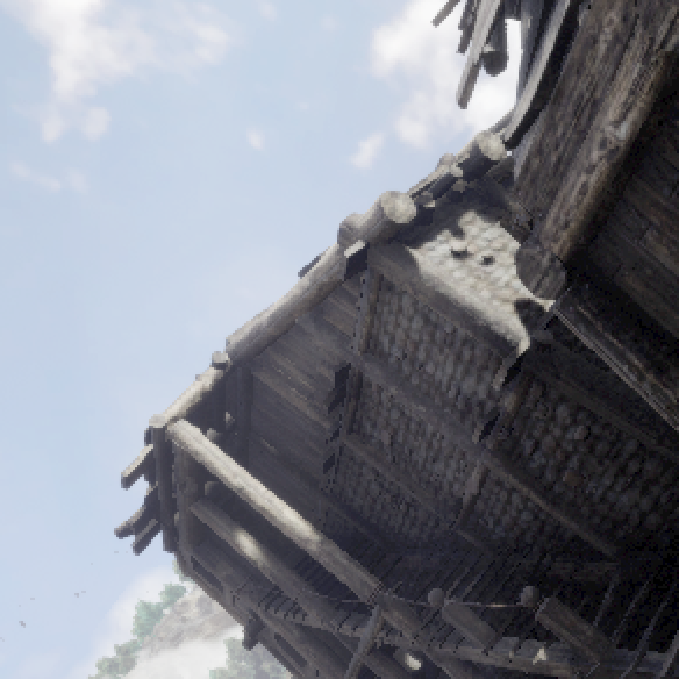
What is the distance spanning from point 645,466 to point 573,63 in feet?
20.7

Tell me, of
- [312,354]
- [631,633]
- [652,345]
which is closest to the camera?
[652,345]

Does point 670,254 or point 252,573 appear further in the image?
point 252,573

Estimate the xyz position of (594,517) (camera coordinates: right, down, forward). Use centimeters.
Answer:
(396, 277, 1092)

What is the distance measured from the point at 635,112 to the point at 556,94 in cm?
73

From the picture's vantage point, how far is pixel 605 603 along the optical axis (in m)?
10.1

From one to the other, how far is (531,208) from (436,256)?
16.6ft

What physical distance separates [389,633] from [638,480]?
5.65m

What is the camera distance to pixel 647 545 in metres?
10.5

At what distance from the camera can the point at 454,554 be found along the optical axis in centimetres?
1417

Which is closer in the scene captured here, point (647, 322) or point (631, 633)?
point (647, 322)

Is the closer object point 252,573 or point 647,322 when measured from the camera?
point 647,322

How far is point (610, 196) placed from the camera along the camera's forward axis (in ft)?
18.5

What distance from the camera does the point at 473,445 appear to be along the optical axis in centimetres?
1193

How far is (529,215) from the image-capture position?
666cm

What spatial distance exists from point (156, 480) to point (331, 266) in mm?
6761

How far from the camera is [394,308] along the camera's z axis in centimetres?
1188

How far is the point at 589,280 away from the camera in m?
6.24

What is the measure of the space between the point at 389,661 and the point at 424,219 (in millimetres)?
8559

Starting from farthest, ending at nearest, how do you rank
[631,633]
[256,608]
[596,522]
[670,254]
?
1. [256,608]
2. [631,633]
3. [596,522]
4. [670,254]

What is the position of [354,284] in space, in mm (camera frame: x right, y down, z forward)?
(314, -854, 12350)

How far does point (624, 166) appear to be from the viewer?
5.40 metres

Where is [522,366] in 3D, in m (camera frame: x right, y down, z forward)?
(2.58, 0.38, 10.19)
